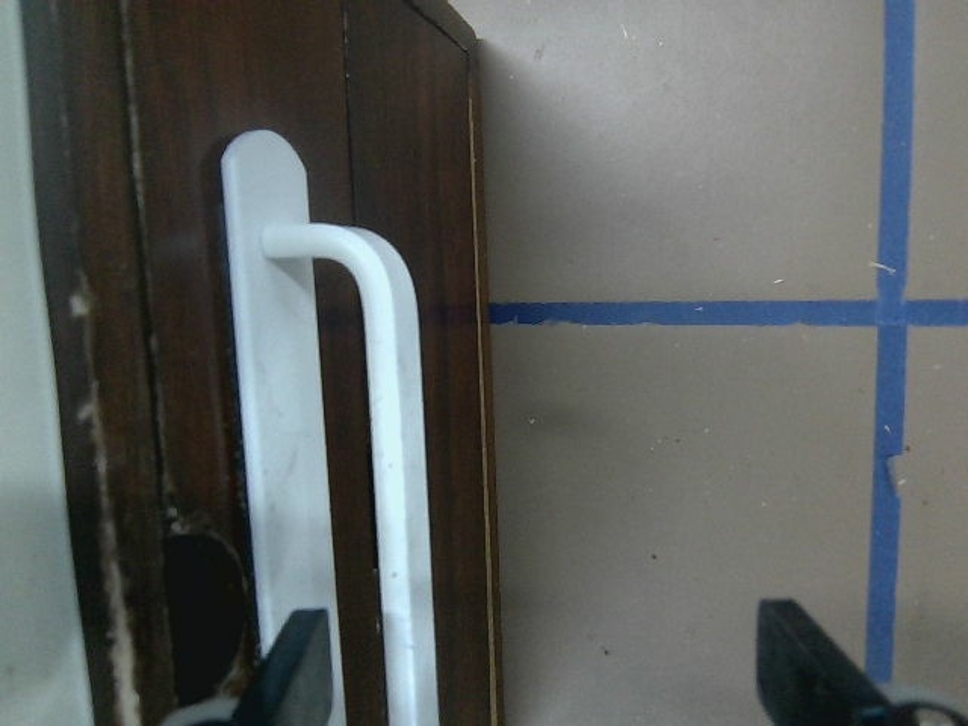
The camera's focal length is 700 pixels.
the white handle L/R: Left
